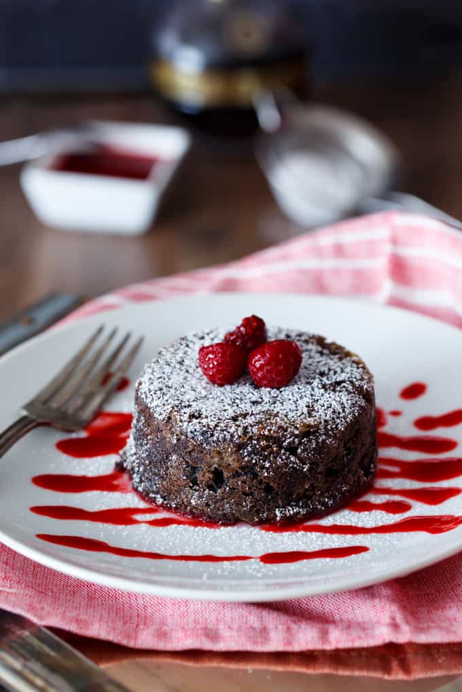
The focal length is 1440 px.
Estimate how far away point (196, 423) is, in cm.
46.2
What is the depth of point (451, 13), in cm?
107.4
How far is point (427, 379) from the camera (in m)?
0.527
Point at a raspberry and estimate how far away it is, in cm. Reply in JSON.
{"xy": [274, 363], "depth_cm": 46.9}
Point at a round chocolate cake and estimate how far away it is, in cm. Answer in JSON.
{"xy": [254, 436], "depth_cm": 45.8}
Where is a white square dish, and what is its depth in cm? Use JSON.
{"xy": [107, 189], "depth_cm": 73.7}
